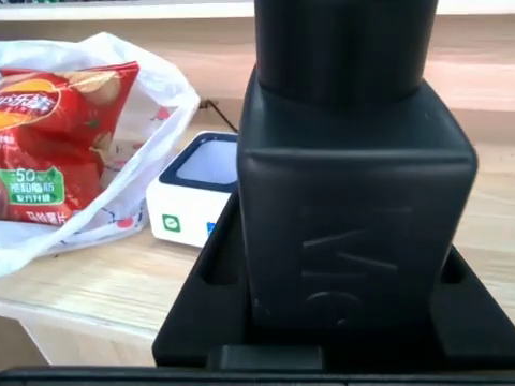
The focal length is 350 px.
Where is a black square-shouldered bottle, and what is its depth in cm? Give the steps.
Location: (356, 161)
Edges: (238, 169), (475, 169)
Apparent span = 475 - 238 = 237 px
True span ≈ 3.5 cm
Distance = focal length × true span / apparent span = 350 × 3.5 / 237 = 5.2 cm
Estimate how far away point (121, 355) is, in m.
0.28
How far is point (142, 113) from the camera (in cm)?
44.9
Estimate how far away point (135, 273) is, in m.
0.30
